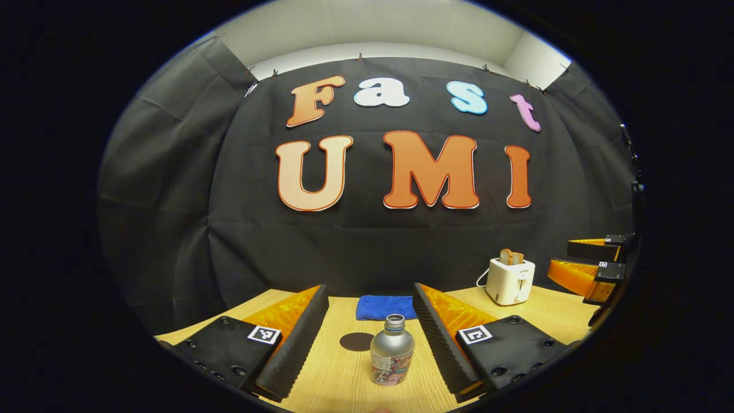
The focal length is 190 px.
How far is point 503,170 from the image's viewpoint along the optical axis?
0.580 m

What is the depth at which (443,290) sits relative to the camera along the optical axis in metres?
0.625

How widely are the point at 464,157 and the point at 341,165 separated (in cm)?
46.7

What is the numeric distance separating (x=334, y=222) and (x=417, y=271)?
14.26 inches

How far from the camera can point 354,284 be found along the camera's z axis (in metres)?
0.628

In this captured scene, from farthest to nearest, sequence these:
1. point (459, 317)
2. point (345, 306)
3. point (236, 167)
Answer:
point (236, 167) → point (345, 306) → point (459, 317)

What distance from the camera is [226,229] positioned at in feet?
1.994

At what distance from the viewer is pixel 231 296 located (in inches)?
22.12

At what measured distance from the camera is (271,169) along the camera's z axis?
26.80 inches

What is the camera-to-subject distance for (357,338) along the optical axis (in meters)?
0.346

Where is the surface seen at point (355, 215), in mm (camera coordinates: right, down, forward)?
(-39, 22, 631)

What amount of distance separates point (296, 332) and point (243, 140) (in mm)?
989

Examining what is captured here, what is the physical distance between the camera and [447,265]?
61.9cm

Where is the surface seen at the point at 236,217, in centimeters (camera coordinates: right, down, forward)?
(-55.6, 3.8, 64.0)

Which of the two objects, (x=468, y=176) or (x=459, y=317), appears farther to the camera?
(x=468, y=176)

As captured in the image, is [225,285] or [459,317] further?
[225,285]

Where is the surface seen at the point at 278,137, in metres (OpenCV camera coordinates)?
(-0.403, -0.374, 0.707)

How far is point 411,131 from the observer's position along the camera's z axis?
2.080ft

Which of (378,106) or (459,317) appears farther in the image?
(378,106)

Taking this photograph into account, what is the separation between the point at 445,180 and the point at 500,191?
248mm

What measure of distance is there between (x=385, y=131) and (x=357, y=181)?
25.3 cm

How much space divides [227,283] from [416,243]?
817 millimetres

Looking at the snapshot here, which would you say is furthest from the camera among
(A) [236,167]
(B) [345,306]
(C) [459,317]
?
(A) [236,167]
